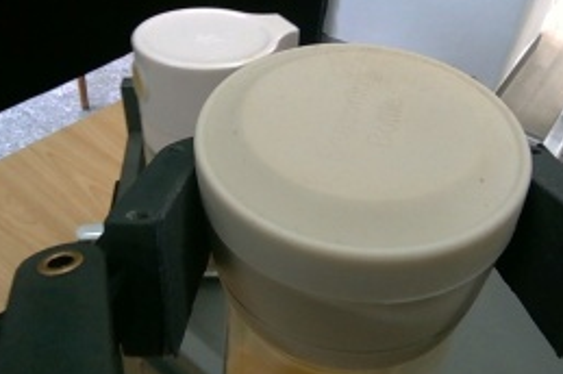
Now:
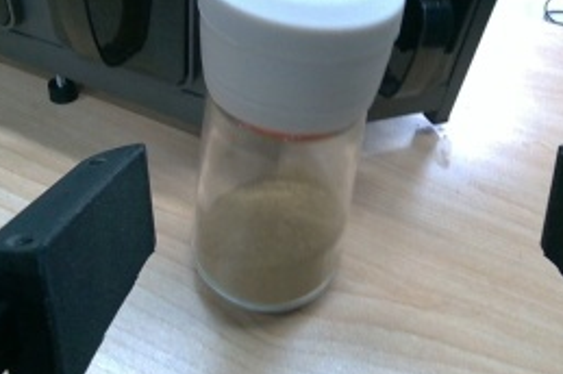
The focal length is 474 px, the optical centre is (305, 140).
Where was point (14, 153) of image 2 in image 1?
out of view
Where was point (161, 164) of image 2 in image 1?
out of view
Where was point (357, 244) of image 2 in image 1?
out of view
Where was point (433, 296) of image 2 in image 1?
out of view
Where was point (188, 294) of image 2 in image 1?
out of view
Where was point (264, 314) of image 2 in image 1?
out of view
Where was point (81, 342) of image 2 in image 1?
on the gripper
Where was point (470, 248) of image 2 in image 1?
out of view
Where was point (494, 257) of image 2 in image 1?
out of view
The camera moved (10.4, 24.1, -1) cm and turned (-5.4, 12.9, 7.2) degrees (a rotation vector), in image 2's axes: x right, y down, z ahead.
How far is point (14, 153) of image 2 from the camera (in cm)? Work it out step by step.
In image 1: out of view, so can't triangulate
Depth ≈ 24.9 cm
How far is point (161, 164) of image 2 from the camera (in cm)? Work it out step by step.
In image 1: out of view, so can't triangulate
Depth ≈ 25.7 cm
